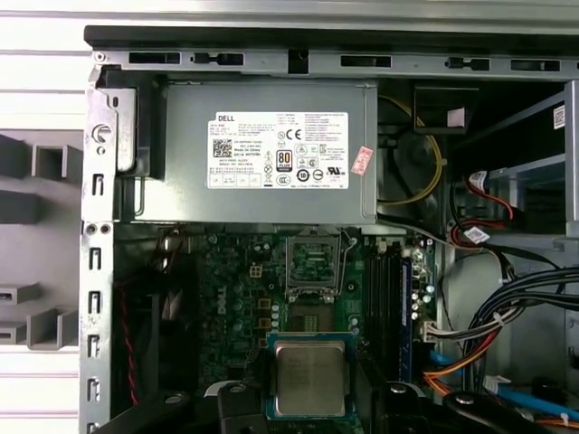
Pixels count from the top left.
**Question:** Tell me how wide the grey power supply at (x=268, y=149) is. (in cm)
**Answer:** 7.9 cm wide.

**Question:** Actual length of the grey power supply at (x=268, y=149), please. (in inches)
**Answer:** 4.4 in end to end.

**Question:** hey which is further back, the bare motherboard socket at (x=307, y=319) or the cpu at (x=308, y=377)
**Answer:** The bare motherboard socket, I'd say.

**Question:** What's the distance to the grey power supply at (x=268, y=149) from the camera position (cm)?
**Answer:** It's roughly 19.7 cm from the lens.

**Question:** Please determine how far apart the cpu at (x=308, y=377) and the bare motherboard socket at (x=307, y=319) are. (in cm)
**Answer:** approx 18.6 cm

